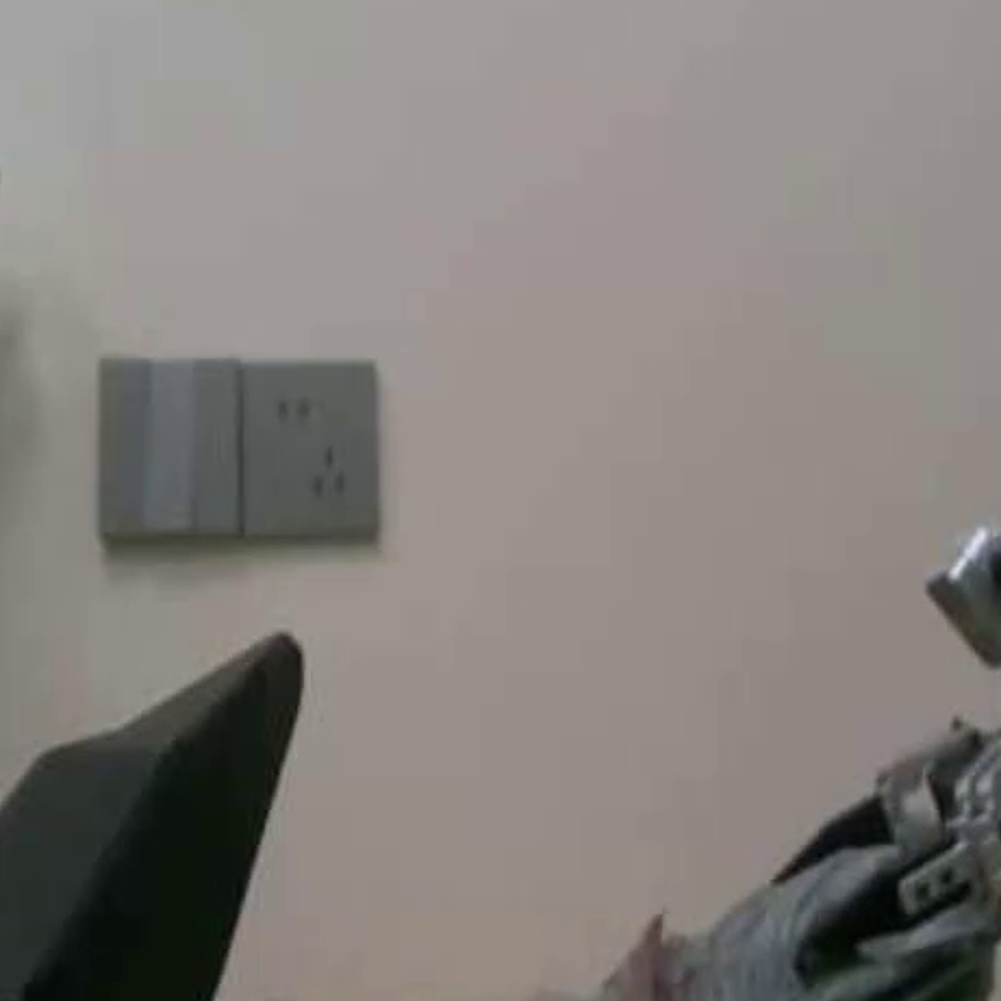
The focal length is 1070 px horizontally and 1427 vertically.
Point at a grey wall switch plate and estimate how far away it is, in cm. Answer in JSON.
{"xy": [309, 411], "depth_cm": 70.9}
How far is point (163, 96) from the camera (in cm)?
71.9
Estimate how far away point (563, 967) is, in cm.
69.6
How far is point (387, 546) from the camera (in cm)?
70.9
